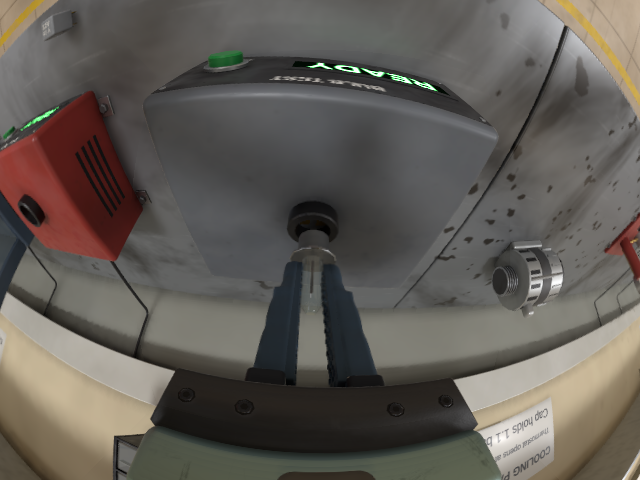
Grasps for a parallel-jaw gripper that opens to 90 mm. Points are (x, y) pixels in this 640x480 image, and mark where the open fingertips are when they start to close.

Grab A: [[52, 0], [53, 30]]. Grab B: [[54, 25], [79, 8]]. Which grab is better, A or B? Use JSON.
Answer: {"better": "B", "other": "slips"}

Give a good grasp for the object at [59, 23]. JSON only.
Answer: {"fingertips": [[60, 41], [75, 0]]}

